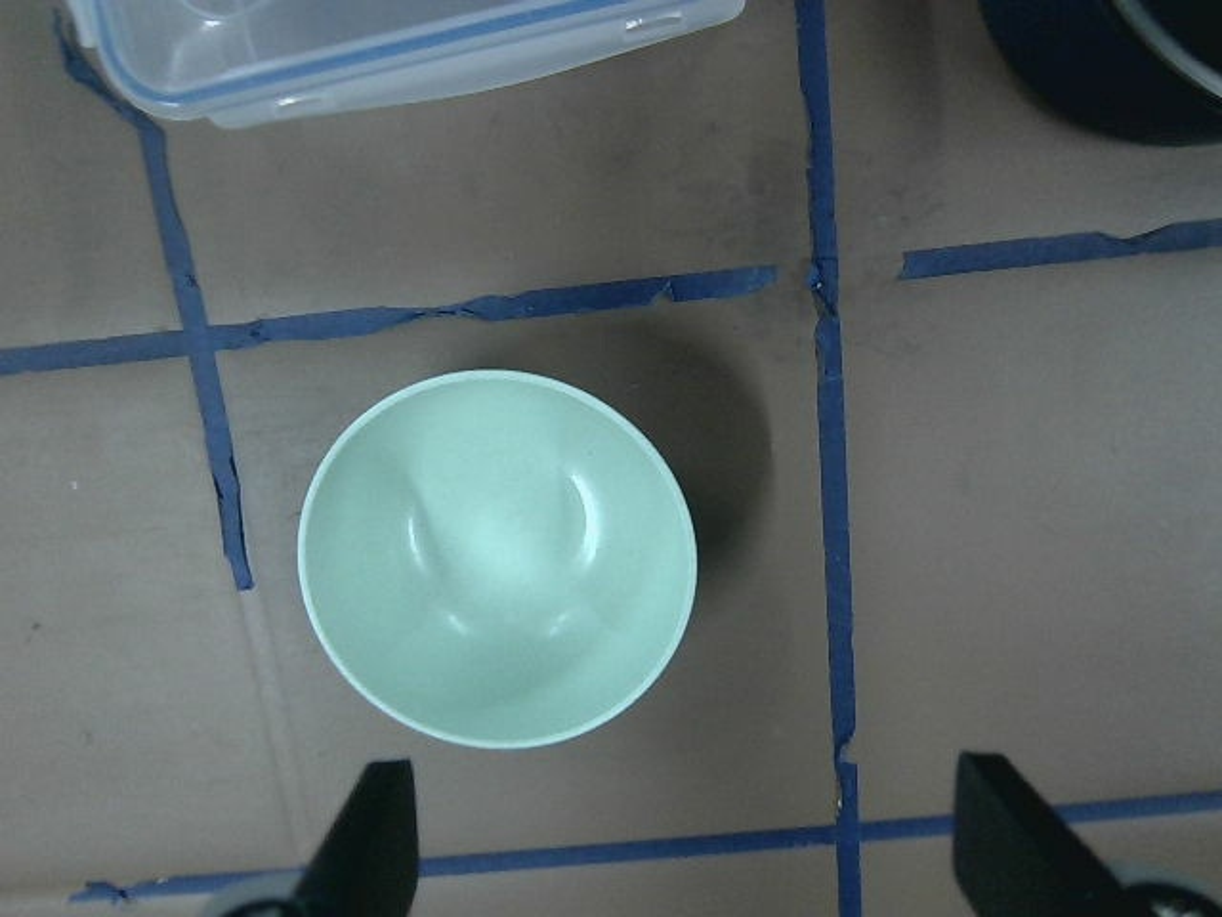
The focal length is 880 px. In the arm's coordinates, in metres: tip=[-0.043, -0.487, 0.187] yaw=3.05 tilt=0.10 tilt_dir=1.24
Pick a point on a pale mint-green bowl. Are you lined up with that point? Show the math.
Pale mint-green bowl: at (499, 539)
Spot straight below the gripper: (660, 541)
Offset right in the image ~ -0.063 m
Offset up in the image ~ -0.009 m
Image right, in the arm's axes = (cos(yaw), sin(yaw)) = (cos(3.05), sin(3.05)) = (-0.996, 0.091)
Image up, in the arm's axes = (-sin(yaw), cos(yaw)) = (-0.091, -0.996)
Move = offset right * image right + offset up * image up = -0.063 * (-0.996, 0.091) + (-0.009) * (-0.091, -0.996) = (0.064, 0.003) m
Target = tip + move = (-0.043, -0.487) + (0.064, 0.003) = (0.021, -0.484) m
Distance to move = sqrt(0.064**2 + 0.003**2) = 0.064 m
Lined up (within 0.02 m)? 0.064 >= 0.02, so no
